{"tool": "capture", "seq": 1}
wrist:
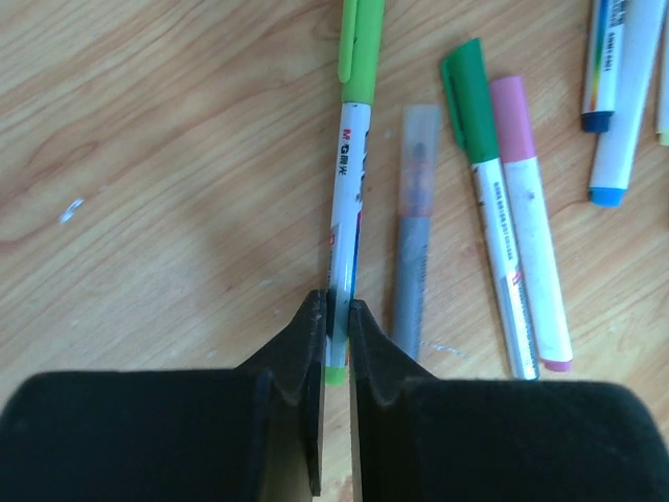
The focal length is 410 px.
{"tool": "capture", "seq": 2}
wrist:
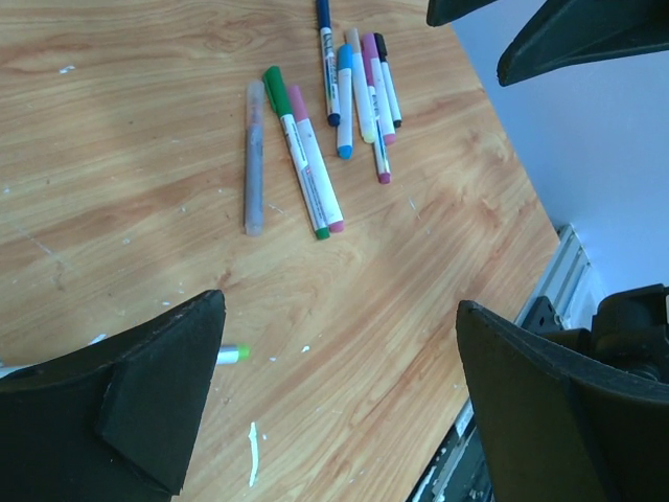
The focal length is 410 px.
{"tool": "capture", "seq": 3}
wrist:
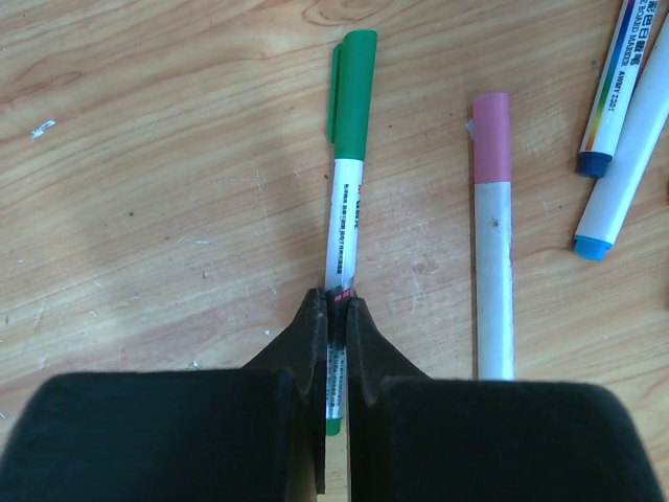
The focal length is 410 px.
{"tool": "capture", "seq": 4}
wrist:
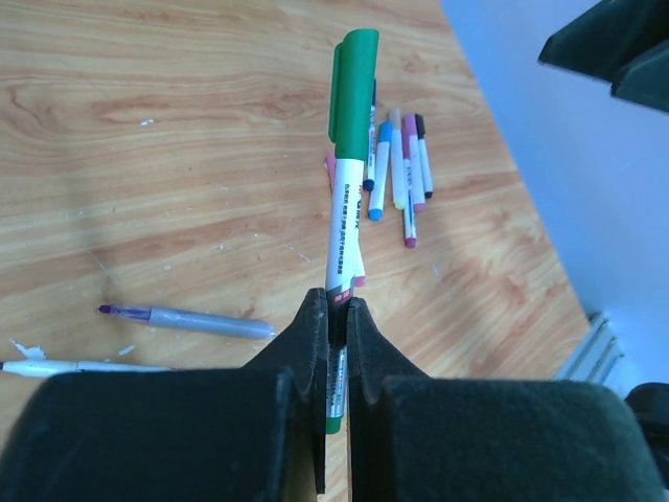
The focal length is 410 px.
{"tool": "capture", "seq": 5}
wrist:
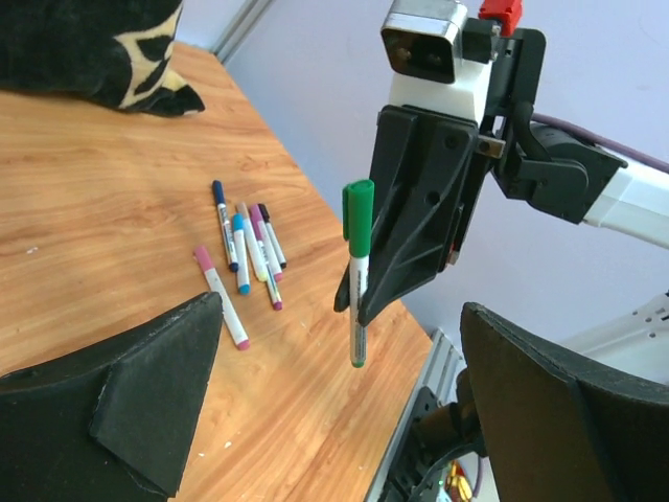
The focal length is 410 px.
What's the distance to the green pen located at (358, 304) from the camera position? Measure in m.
0.229 m

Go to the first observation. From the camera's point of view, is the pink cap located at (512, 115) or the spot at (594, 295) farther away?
The spot at (594, 295)

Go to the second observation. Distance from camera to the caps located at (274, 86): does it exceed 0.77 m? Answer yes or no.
No

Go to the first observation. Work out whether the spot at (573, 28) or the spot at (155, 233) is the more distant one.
The spot at (573, 28)

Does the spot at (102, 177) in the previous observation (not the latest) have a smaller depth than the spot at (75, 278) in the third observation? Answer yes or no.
No

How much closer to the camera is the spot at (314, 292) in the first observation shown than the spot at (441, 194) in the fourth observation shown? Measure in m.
0.323 m

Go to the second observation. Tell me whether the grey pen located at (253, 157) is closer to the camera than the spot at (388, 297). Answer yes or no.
Yes

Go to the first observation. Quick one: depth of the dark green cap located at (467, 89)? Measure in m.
0.142 m

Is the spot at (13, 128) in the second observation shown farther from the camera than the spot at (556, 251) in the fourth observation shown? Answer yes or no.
No

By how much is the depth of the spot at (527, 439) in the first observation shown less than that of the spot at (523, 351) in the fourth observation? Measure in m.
0.437 m

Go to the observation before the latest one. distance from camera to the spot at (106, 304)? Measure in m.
0.227 m

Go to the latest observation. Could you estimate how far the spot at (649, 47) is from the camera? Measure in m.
0.602 m

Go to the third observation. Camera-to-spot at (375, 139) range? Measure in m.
0.147 m

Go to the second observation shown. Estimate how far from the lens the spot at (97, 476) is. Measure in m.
0.076 m

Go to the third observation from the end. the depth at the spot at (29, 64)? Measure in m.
0.138 m

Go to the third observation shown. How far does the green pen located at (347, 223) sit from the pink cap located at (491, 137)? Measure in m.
0.058 m

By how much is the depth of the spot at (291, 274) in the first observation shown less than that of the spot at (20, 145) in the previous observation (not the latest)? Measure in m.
0.076 m

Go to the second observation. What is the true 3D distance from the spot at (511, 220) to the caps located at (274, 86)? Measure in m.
0.362 m

